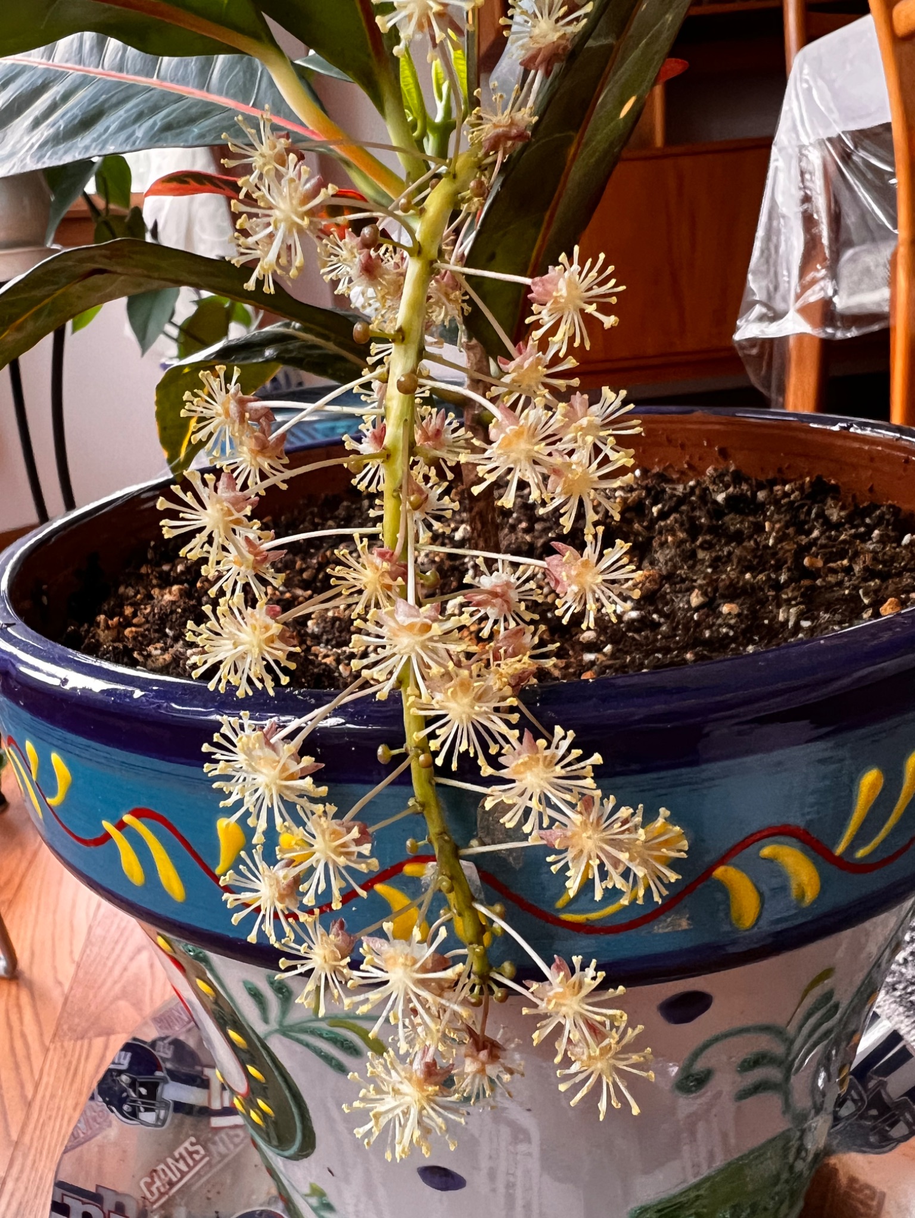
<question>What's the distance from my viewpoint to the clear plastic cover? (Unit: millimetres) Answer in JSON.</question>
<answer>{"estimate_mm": 1452}</answer>
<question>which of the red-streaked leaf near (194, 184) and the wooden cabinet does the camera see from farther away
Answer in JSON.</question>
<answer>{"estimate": "wooden cabinet"}</answer>
